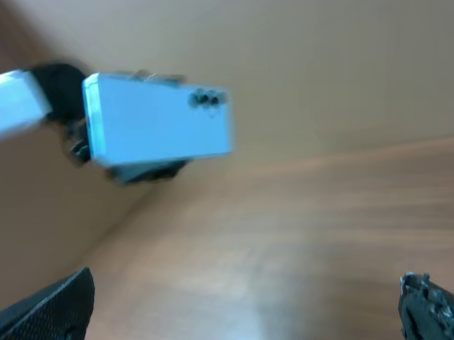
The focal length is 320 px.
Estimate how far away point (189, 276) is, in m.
0.602
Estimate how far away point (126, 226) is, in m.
0.952
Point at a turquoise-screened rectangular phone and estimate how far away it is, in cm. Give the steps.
Position in the image: (158, 120)
Endpoints: (157, 80), (157, 161)
Size in pixels = 161 - 80 = 81 px
Actual size ≈ 6.7 cm
Depth = focal length * actual size / size in pixels = 320 * 6.7 / 81 = 26.5 cm
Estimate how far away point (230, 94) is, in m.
0.777
